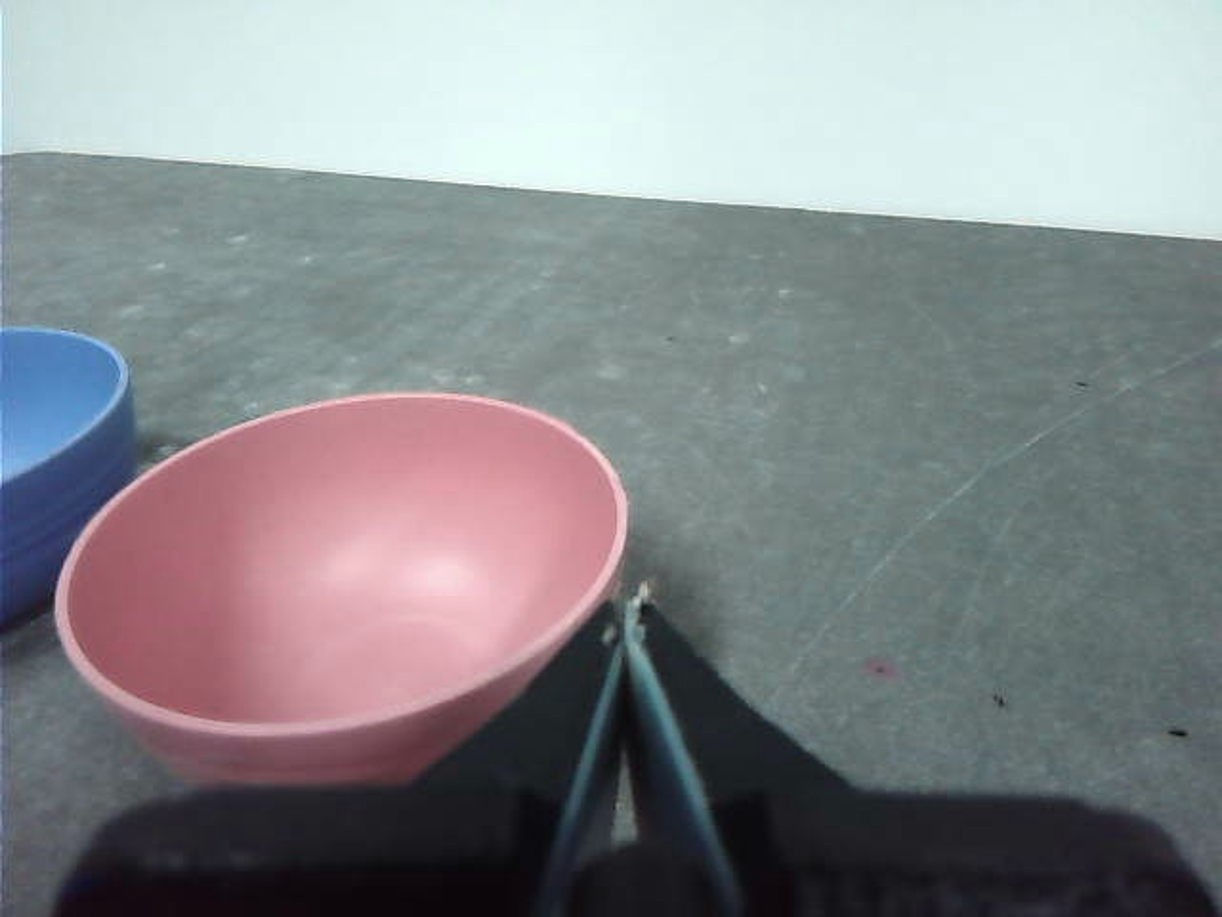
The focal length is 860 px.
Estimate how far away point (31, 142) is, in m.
0.95
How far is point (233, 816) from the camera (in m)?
0.06
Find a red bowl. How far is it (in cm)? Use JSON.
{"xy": [325, 591], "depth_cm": 30.5}
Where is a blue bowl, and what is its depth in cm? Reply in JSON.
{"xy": [65, 383], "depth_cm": 35.5}
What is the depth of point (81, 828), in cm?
24.5
